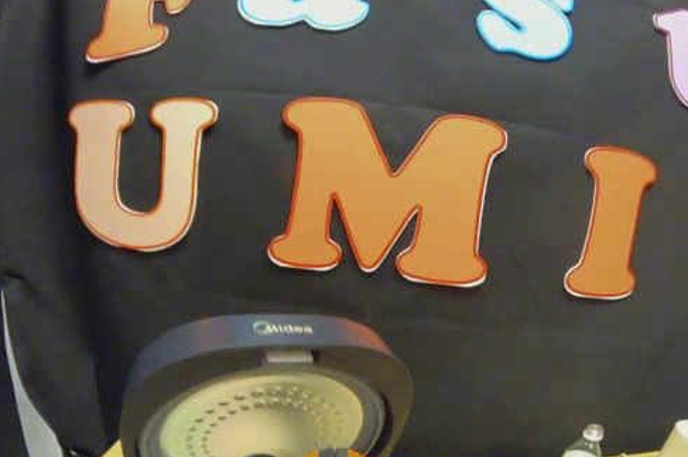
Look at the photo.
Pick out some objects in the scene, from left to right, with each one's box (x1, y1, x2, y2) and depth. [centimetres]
- orange letter: [69, 97, 218, 252]; 77.5 cm
- orange letter: [268, 99, 507, 286]; 72.4 cm
- orange letter: [565, 147, 656, 300]; 68.4 cm

